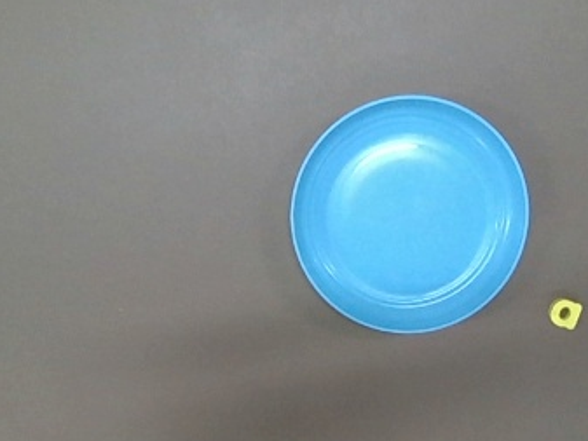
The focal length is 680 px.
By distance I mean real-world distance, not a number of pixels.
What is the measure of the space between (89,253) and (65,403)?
0.140 m

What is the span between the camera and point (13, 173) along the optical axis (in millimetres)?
587

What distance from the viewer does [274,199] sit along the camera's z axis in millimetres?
582

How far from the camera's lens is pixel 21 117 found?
582 mm

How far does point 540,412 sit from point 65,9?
1.761ft

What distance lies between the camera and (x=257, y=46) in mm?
570

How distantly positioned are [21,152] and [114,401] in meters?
0.232

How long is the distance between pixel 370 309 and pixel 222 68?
23.7 cm

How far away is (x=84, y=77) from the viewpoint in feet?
1.895

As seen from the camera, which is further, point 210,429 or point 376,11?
point 210,429

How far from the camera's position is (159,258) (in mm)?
590

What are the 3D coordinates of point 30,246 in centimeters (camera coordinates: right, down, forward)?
(-22.8, 2.3, 59.3)

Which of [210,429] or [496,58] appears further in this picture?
[210,429]

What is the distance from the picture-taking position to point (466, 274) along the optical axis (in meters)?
0.577

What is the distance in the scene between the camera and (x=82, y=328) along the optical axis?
59.9 centimetres

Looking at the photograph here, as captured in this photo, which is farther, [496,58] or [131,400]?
[131,400]

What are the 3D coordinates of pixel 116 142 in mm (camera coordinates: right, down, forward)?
(-150, -65, 582)

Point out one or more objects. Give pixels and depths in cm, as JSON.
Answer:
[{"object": "blue plate", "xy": [410, 215], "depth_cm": 57.4}]
